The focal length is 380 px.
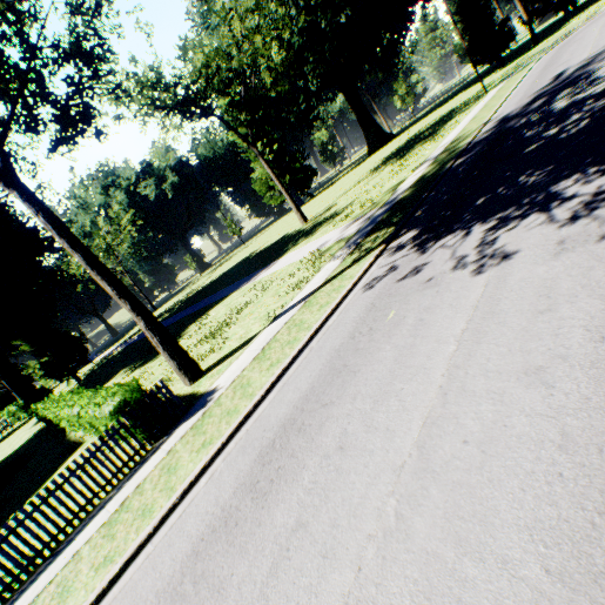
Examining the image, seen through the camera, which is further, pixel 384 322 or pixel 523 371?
pixel 384 322

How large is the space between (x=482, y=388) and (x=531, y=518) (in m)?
1.86

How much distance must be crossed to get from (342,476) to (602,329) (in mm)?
3655

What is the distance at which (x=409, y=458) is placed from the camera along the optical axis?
464 cm

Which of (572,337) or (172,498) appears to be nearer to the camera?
(572,337)

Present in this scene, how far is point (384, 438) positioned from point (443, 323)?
2.64 m

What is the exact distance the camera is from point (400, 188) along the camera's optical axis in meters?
21.0

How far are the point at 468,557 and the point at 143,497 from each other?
6777mm

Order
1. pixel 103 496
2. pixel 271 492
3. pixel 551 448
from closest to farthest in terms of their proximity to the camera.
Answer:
pixel 551 448 < pixel 271 492 < pixel 103 496

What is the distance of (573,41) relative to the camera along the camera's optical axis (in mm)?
29810

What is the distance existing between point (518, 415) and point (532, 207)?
251 inches

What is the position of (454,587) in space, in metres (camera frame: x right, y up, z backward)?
(1.28, -2.43, -3.16)

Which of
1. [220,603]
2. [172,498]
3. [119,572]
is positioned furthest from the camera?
[172,498]

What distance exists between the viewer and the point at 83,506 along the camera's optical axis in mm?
8681

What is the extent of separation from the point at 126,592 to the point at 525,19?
6279 cm

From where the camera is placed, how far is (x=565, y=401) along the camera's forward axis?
4.13 metres

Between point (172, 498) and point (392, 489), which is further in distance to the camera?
point (172, 498)

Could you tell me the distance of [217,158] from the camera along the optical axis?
234 feet

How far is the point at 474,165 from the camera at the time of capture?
1584 centimetres

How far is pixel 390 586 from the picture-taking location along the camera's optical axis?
344cm

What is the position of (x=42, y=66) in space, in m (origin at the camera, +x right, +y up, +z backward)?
(-9.22, 8.32, -13.19)

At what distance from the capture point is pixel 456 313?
6938 millimetres

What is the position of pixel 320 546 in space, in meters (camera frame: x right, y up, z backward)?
(0.20, -2.85, -4.25)
